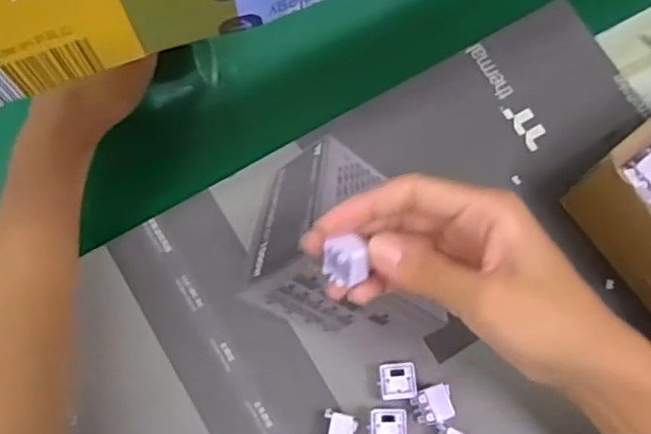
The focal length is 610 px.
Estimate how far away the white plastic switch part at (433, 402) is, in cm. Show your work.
Edge pixels: (436, 383), (435, 425)
Real size ≈ 2.4 cm
Size in the image = sqrt((436 - 435)^2 + (425 - 383)^2) = 42 px
Depth = focal length * real size / size in the image = 610 * 2.4 / 42 = 34.9 cm
